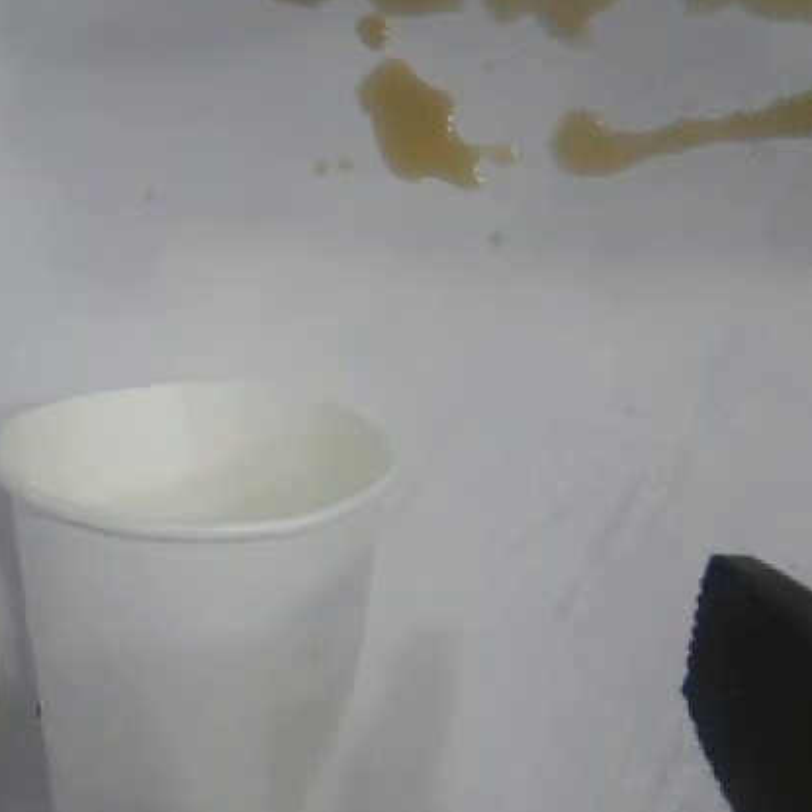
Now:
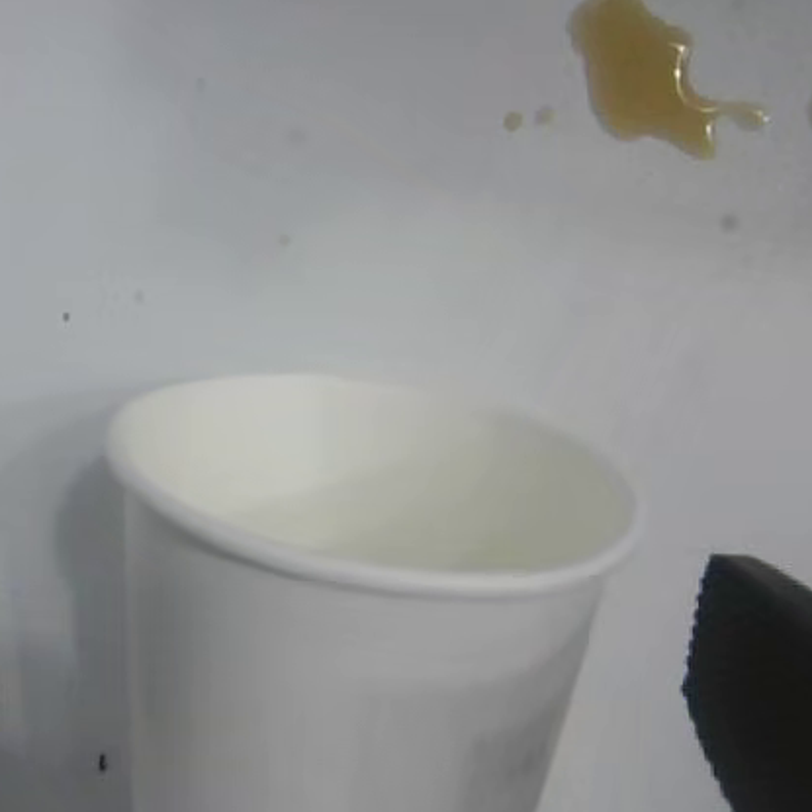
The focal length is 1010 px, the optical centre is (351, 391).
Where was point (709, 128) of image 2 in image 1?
[474, 167]
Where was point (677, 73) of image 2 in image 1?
[447, 126]
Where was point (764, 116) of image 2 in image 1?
[515, 153]
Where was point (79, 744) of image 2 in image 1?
[18, 695]
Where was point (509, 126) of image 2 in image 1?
[318, 173]
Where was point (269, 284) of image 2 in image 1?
[139, 314]
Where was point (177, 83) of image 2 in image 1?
[52, 159]
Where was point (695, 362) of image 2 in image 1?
[481, 352]
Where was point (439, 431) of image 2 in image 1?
[284, 421]
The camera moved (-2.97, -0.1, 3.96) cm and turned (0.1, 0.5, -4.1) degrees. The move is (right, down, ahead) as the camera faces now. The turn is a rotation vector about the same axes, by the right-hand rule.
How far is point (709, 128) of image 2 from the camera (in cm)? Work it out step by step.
Same point in image 1: (474, 167)
Lens distortion: small
Corrected for the turn = (474, 167) rotated by (-0.1, -0.5, 4.1) degrees = (481, 178)
Shift in x = 481 - 709 = -228 px
Pixels from centre = 481 - 351 = 130 px
Depth = (focal length * move right - pixels from centre * move ahead) / shift = (1010 * (-2.97) - 130 * 3.96) / (-228) = (-2999.7 - 514.8) / (-228) = -3514.5 / (-228) = 15.4 cm
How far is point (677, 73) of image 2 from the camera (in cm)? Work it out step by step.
Same point in image 1: (447, 126)
Lens distortion: small
Corrected for the turn = (447, 126) rotated by (-0.1, -0.5, 4.1) degrees = (457, 135)
Shift in x = 457 - 677 = -220 px
Pixels from centre = 457 - 351 = 106 px
Depth = (focal length * move right - pixels from centre * move ahead) / shift = (1010 * (-2.97) - 106 * 3.96) / (-220) = (-2999.7 - 419.76) / (-220) = -3419.46 / (-220) = 15.5 cm
